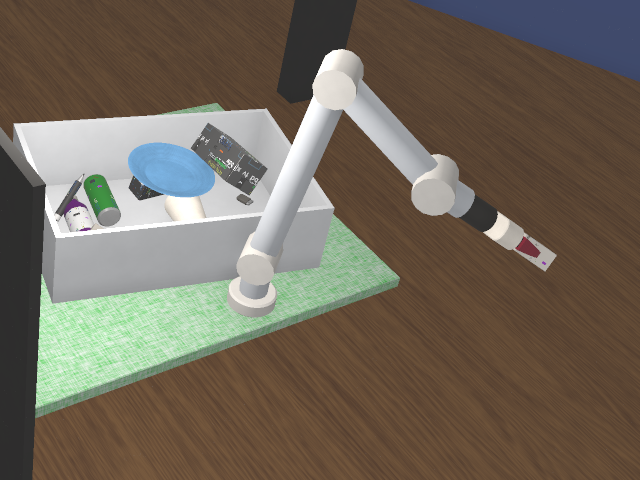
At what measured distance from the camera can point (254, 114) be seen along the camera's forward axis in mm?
2482

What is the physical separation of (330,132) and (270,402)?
4.791 feet

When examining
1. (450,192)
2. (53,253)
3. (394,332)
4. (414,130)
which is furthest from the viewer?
(414,130)

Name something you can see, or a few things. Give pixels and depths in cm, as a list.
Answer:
- box (229, 159): 222.4 cm
- can (102, 200): 228.1 cm

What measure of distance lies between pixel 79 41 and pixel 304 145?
3.037 meters

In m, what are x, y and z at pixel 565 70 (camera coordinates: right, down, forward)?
(1.295, -0.894, 5.442)

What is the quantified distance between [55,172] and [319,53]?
2.343 meters

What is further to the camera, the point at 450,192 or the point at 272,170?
the point at 272,170

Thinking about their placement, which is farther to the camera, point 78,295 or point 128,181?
point 128,181

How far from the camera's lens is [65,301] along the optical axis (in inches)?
82.12

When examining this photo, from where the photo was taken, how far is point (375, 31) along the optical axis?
5355mm

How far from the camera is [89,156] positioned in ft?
7.752

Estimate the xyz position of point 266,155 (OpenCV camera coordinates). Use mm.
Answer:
(-130, -205, 2504)

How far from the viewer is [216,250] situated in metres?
2.169

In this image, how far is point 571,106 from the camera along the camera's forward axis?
16.835 feet

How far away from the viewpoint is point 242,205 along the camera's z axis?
245.7cm

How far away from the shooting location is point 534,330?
3701 mm

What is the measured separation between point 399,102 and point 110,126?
104.27 inches
